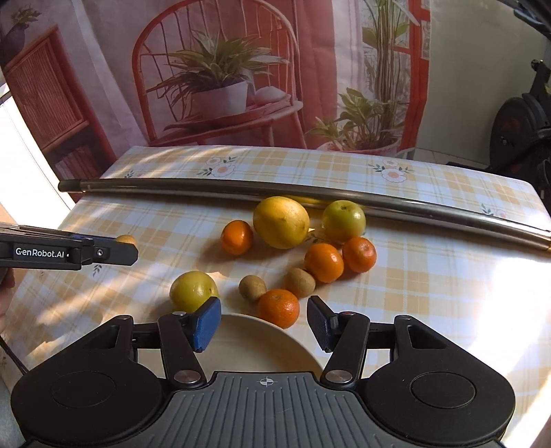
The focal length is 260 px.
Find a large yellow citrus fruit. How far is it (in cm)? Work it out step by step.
Location: (280, 220)
Endpoints: (253, 222), (309, 222)
Apparent size = 309 − 253 = 56 px
Physical size ≈ 5.8 cm
Depth = focal length × physical size ÷ apparent size = 260 × 5.8 ÷ 56 = 26.9 cm
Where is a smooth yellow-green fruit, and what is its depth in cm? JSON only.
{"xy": [192, 288], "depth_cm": 22.3}
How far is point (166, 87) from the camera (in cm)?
50.6
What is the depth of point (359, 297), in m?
0.233
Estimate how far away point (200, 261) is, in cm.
29.1
